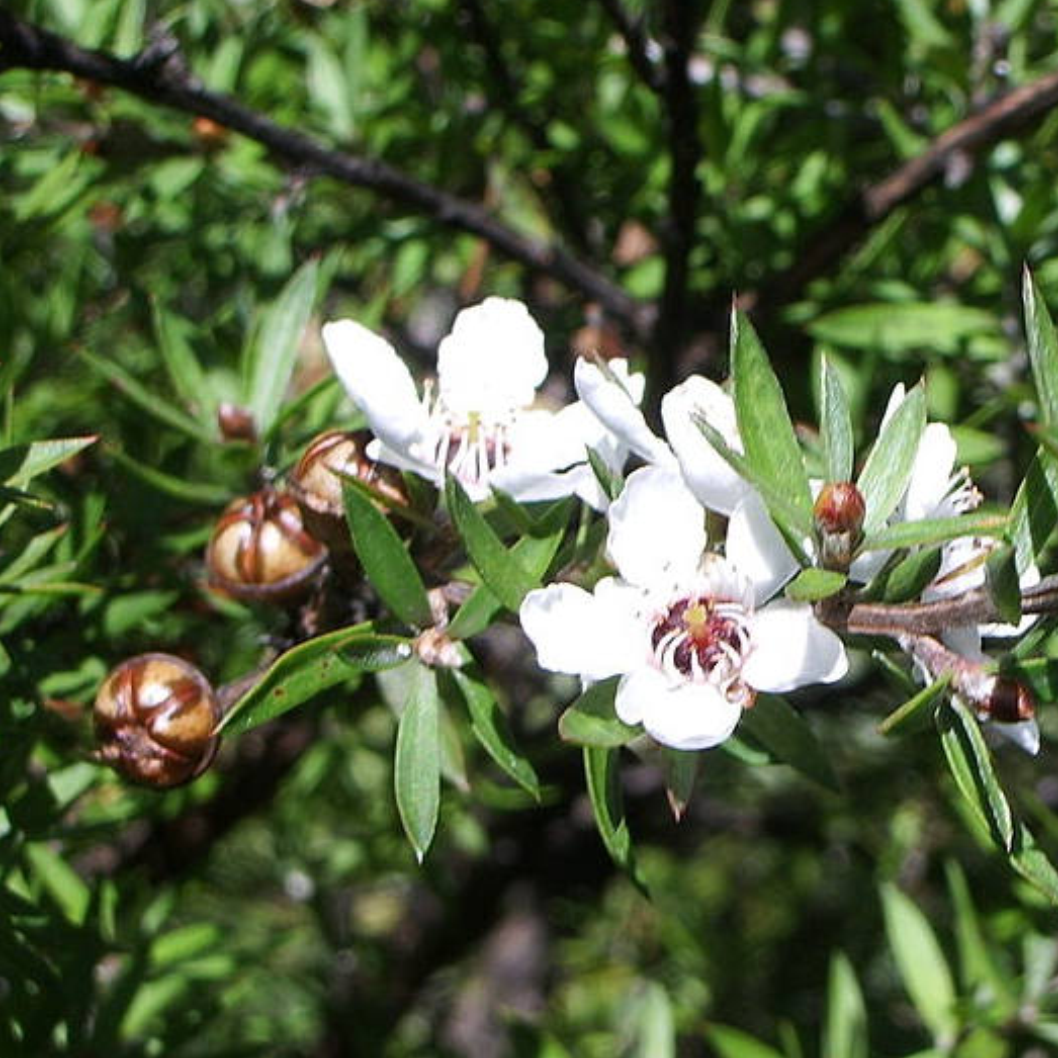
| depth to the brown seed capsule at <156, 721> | 16 centimetres |
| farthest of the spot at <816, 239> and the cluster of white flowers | the spot at <816, 239> |
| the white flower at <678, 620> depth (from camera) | 14 centimetres |
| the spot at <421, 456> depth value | 16 centimetres |
